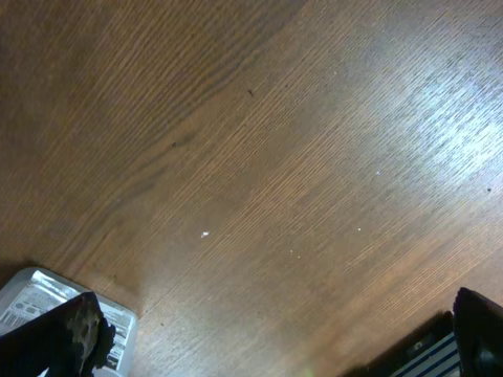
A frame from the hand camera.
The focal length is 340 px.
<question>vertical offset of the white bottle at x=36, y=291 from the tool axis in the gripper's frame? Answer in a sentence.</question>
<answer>The gripper's vertical error to the white bottle at x=36, y=291, expressed in its own frame, is 114 millimetres down.</answer>
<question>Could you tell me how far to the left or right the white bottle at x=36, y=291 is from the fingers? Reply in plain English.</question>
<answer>Roughly 181 millimetres to the left for the white bottle at x=36, y=291.</answer>
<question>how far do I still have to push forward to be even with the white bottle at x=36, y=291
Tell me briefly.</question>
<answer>134 millimetres in the pointing direction.</answer>
